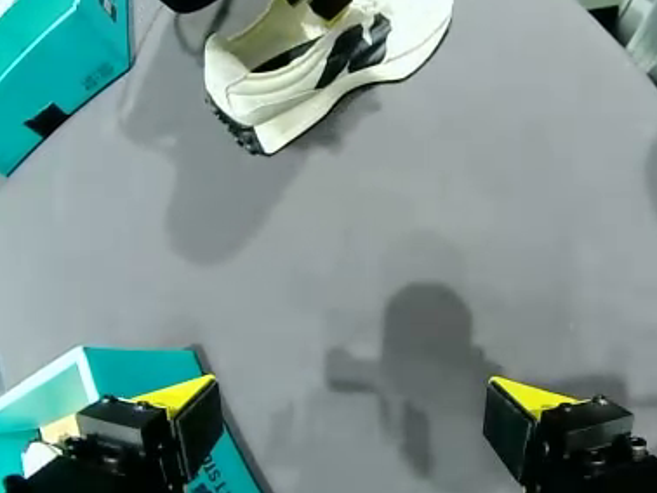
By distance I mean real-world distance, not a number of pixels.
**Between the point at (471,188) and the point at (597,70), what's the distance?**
25.0 cm.

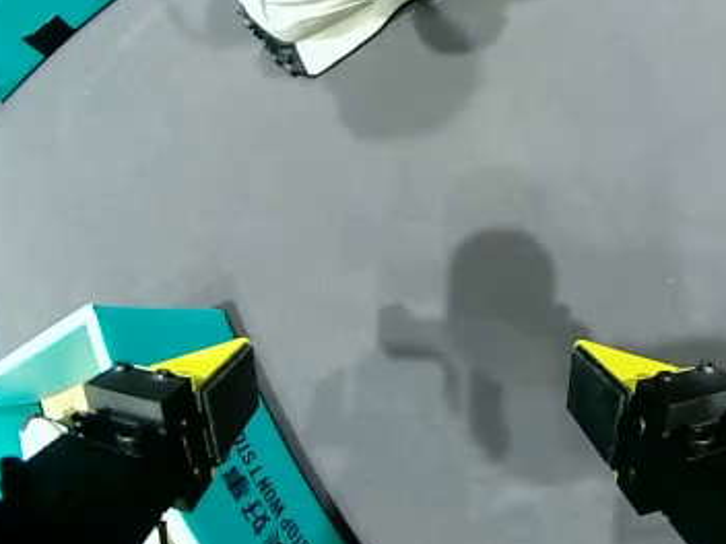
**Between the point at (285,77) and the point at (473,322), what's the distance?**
24.3 cm.

